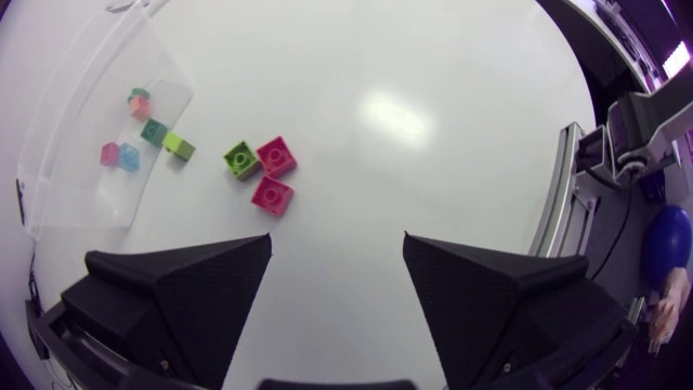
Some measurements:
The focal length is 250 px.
<question>Need the farther of the spot at <229, 346> and the green brick located at <239, 159> from the camera.</question>
<answer>The green brick located at <239, 159>.</answer>
<question>how far is it the lime brick located at <182, 146> to the green brick located at <239, 159>
(in inches)</question>
<answer>Best guess: 3.3 inches.</answer>
<question>Which sits further from the lens, the lime brick located at <182, 146> or the spot at <354, 22>?</question>
<answer>The spot at <354, 22> sits farther back.</answer>
<question>What's the camera's distance to the spot at <310, 180>? (in inches)</question>
<answer>10.3 inches or so.</answer>
<question>What's the camera's distance to the spot at <378, 247>? (in inches)</question>
<answer>Approximately 9.5 inches.</answer>
<question>From the camera, how far is the spot at <293, 104>? (in inches)</question>
<answer>11.3 inches from the camera.</answer>
<question>At what distance from the camera does the spot at <311, 311> appear? (in inches)</question>
<answer>Looks like 8.9 inches.</answer>
<question>depth from camera for the spot at <190, 237>
(in inches)</question>
<answer>Roughly 9.9 inches.</answer>
